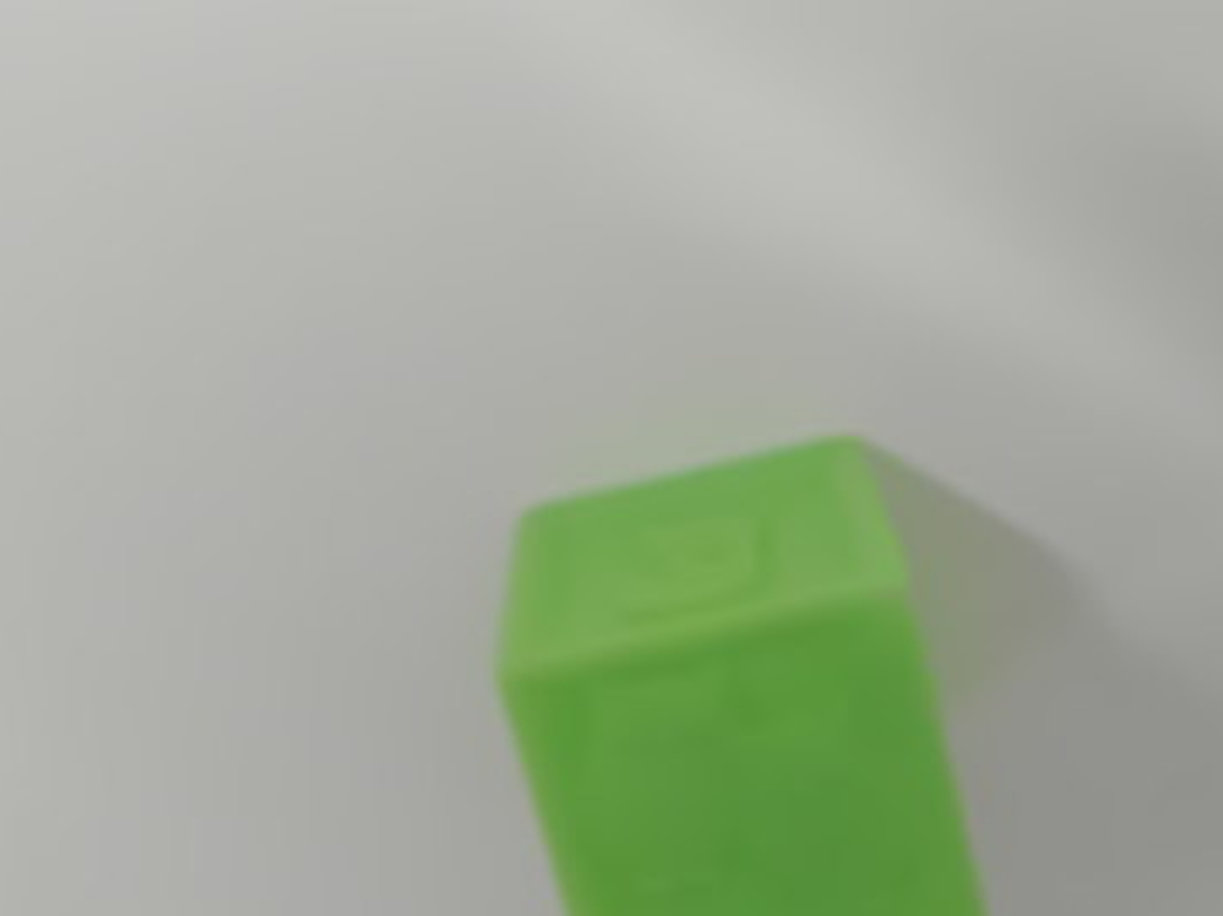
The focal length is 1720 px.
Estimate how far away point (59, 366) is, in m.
0.255
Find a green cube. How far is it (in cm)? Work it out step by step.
Location: (717, 686)
Edges: (528, 772), (930, 681)
Size in the image = √((930 - 528)² + (772 - 681)²) = 412 px
Physical size ≈ 4.9 cm
Depth = focal length × physical size / size in the image = 1720 × 4.9 / 412 = 20.5 cm
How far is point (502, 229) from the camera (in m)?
0.249
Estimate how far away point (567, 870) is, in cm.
21.0
